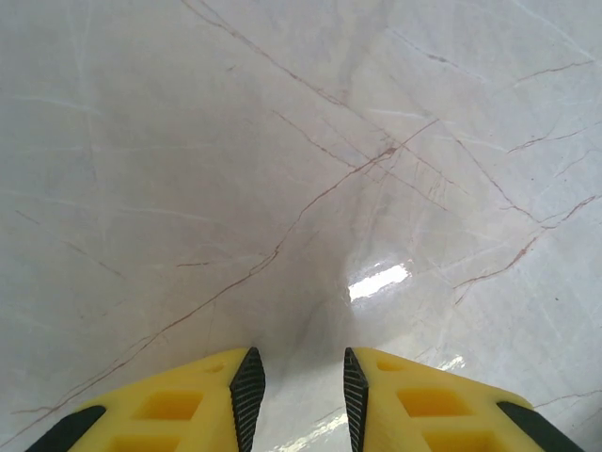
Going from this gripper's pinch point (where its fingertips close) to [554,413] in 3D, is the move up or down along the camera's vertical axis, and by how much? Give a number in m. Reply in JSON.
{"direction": "down", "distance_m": 0.031}

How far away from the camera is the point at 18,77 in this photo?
65mm

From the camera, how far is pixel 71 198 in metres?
0.072

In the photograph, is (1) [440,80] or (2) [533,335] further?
(2) [533,335]

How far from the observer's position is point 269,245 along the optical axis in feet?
0.279

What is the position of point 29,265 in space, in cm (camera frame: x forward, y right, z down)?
(7.2, -5.3, 0.8)

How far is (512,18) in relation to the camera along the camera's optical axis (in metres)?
0.087

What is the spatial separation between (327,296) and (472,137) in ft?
0.177

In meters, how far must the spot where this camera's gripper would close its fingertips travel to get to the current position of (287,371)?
0.004

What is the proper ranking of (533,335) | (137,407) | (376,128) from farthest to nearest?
(533,335) > (376,128) > (137,407)

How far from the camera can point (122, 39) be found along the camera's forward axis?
67 mm

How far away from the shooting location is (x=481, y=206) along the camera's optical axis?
0.098 meters

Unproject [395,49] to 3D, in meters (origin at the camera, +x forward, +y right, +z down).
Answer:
(0.082, 0.022, -0.039)

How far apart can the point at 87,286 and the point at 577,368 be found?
0.154 metres

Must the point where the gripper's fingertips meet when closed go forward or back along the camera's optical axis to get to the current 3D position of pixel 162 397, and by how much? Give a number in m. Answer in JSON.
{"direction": "back", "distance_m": 0.022}

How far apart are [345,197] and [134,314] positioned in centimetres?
5.4

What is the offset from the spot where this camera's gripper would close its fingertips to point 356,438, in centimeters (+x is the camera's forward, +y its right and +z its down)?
(-1.1, 1.3, 1.2)

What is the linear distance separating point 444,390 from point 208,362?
0.159 ft

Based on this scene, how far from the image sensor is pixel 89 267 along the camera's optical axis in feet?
0.248

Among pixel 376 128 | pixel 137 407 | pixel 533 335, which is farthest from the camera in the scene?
pixel 533 335

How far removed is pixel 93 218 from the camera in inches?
2.89

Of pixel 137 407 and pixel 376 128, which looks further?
pixel 376 128

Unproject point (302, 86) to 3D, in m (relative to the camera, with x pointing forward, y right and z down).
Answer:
(0.078, 0.001, -0.030)

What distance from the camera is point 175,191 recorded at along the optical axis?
0.251 feet

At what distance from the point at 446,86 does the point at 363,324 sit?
0.063 m

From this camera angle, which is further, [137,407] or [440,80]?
[440,80]

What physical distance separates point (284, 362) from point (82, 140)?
0.068m
